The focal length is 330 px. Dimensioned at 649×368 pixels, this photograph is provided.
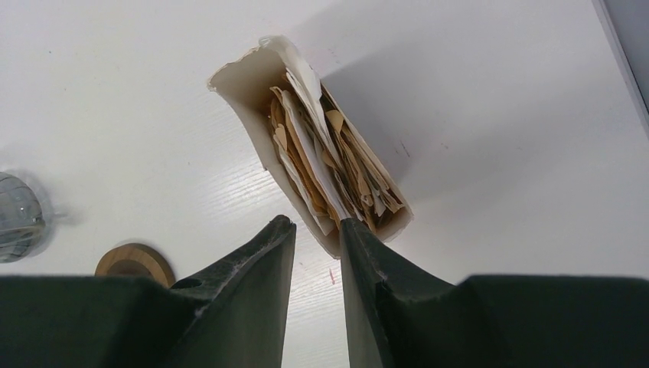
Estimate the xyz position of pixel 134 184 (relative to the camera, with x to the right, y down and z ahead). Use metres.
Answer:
(-0.213, 0.002, 0.372)

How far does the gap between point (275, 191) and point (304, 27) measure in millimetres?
163

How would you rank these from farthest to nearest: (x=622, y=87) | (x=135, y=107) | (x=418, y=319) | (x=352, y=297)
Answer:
(x=135, y=107) > (x=622, y=87) > (x=352, y=297) > (x=418, y=319)

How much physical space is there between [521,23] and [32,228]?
1.804 ft

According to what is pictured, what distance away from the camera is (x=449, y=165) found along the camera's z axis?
307 millimetres

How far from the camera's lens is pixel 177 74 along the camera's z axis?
13.72 inches

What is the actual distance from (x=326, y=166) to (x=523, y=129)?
0.206 m

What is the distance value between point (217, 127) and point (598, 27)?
356 millimetres

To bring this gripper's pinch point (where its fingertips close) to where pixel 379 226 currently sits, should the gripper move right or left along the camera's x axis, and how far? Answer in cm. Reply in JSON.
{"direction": "right", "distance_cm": 3.8}

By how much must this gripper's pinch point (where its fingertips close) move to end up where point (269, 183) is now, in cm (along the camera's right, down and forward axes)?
(-5.1, -1.7, 19.2)

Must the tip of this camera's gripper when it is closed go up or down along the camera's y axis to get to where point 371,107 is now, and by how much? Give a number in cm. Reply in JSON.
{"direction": "up", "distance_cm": 8.9}

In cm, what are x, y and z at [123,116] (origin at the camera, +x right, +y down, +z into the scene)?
(-22.2, -7.3, 36.6)

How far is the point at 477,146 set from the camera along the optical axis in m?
0.300

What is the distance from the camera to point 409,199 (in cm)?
31.7

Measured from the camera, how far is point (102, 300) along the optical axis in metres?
0.032

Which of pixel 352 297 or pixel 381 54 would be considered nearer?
pixel 352 297

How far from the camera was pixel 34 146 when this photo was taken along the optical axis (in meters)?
0.393

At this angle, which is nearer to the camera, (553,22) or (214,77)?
(214,77)

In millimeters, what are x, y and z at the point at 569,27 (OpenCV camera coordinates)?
(211, -132, 277)

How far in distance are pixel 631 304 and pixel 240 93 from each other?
0.205 meters

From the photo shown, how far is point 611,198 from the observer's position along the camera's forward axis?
11.22 inches

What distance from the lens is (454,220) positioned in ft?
1.020

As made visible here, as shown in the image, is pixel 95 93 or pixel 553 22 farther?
pixel 95 93

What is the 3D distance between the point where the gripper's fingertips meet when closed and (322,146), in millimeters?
59

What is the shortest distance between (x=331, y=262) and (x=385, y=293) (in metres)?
0.278

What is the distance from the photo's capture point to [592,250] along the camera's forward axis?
0.292 metres

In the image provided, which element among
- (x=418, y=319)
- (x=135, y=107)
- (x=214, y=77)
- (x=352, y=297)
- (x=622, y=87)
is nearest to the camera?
(x=418, y=319)
